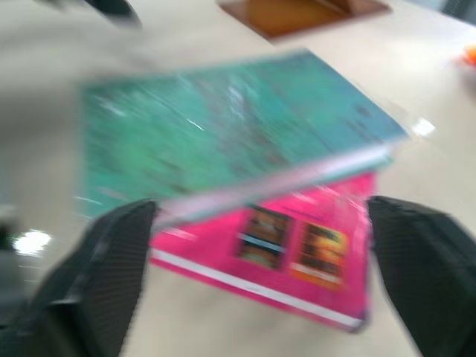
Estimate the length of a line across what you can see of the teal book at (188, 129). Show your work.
Physical size ≈ 23.9 cm
Endpoints: (84, 151), (362, 94)
Apparent size = √((362 - 84)² + (151 - 94)²) = 284 px
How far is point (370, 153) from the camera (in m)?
0.224
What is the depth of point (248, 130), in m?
0.230
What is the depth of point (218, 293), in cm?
19.6
